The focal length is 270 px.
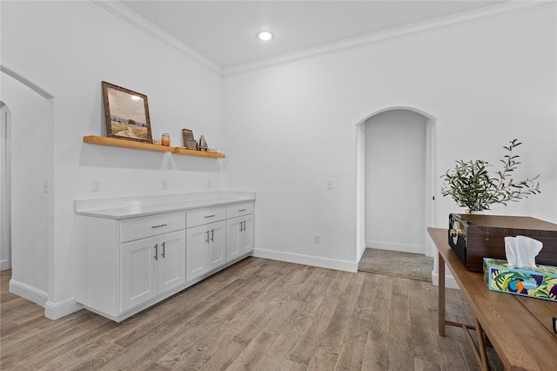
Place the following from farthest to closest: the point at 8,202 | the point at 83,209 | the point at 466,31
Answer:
the point at 8,202, the point at 466,31, the point at 83,209

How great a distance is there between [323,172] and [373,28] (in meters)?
1.86

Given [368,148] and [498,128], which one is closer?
[498,128]

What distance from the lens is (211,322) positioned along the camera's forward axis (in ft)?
7.48

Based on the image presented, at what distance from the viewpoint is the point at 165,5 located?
278cm

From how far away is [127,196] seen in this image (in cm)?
286

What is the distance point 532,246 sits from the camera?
1056 millimetres

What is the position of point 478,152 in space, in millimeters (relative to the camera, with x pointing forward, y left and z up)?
(2895, -2176, 356)

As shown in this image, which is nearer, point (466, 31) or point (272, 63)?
point (466, 31)

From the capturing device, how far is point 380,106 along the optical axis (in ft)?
11.0

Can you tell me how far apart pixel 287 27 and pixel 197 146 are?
6.30ft

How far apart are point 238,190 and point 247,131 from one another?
0.95 meters

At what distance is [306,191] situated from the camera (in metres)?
3.77

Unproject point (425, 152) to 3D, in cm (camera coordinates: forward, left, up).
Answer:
(423, -233, 52)

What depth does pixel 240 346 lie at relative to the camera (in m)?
1.97

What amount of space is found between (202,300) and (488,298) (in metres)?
2.40

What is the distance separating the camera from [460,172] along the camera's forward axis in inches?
94.0

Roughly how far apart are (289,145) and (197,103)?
1484mm

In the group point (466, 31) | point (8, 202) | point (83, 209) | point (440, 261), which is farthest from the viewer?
point (8, 202)

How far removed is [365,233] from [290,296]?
235cm

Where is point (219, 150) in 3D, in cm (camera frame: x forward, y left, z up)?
(431, 95, 57)

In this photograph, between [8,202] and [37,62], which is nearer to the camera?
[37,62]

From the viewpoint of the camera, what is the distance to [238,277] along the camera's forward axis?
3.30 m
